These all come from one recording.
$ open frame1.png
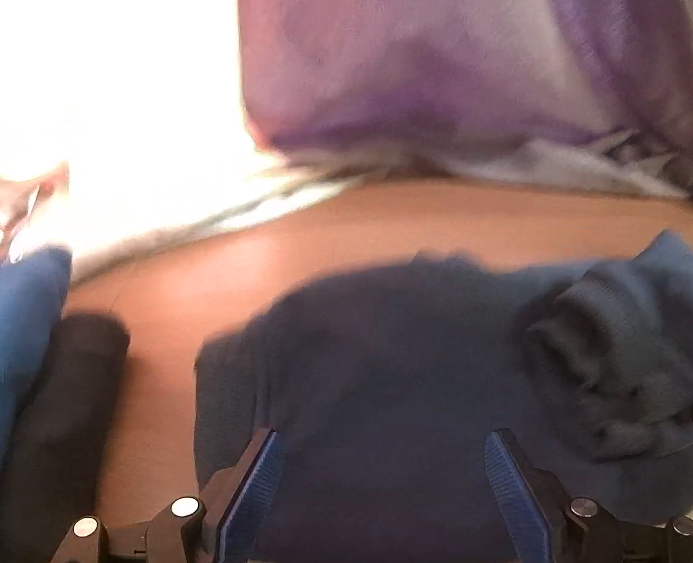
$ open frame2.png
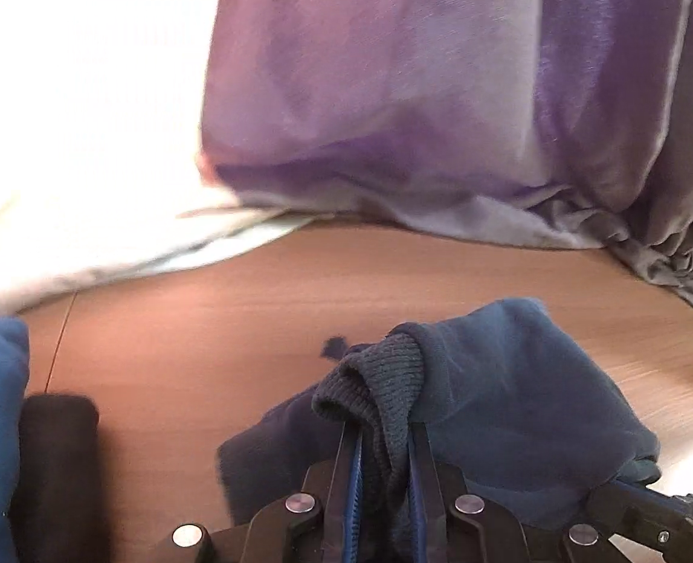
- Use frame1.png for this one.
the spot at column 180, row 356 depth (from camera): 8.9 in
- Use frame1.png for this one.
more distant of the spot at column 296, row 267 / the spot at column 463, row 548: the spot at column 296, row 267
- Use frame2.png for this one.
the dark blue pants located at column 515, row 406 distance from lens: 5.4 in
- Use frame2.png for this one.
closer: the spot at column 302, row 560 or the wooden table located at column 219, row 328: the spot at column 302, row 560
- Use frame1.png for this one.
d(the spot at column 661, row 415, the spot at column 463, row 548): 4.1 in
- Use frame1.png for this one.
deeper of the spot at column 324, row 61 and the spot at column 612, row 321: the spot at column 324, row 61
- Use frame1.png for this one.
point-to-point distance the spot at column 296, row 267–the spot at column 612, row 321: 8.4 in
